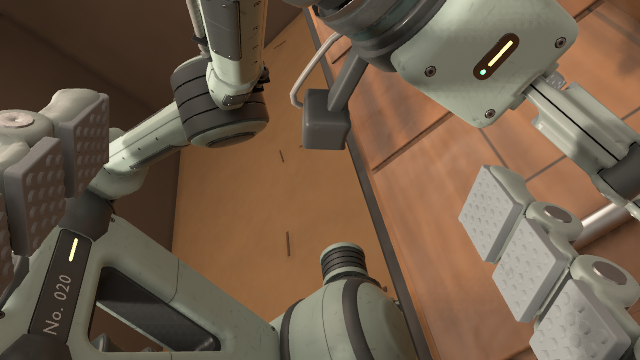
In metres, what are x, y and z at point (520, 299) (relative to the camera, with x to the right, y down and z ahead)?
(0.052, 0.031, 0.121)

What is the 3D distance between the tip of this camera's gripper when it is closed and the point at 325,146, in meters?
0.093

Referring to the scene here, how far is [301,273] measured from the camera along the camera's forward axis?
5.675 ft

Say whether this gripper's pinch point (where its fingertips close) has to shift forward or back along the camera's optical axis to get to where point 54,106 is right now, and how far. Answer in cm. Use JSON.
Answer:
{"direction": "back", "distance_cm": 2.8}

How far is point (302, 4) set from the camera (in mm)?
171

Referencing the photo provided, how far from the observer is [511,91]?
17.7cm

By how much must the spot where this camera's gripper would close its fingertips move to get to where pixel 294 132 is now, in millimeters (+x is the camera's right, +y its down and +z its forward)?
(-117, -224, 2111)

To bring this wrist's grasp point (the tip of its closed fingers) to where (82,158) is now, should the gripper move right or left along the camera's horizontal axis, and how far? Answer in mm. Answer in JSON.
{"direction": "left", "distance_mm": 56}

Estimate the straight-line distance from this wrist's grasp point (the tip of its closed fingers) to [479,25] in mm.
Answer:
76

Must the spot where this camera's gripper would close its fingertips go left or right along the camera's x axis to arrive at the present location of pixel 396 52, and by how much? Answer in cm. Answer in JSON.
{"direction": "right", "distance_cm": 3.5}

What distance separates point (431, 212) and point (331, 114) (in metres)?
0.215

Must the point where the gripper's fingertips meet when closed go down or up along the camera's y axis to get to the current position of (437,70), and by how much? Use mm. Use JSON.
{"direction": "up", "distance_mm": 33}

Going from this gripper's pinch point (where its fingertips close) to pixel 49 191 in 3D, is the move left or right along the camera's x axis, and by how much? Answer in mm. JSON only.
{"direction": "left", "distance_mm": 56}

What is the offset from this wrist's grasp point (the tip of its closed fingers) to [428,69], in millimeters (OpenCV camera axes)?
(45, -33, 15)

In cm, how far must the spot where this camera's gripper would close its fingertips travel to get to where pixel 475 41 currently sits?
7.4

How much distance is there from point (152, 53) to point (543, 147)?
2.953 m

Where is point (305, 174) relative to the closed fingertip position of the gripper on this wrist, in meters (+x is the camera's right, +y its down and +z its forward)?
(-0.056, -0.018, 1.874)

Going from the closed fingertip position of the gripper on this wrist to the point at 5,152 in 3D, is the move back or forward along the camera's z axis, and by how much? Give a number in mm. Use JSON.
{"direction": "back", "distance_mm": 50}

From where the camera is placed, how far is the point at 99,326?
195.5 centimetres

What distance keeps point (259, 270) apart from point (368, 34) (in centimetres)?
181.1
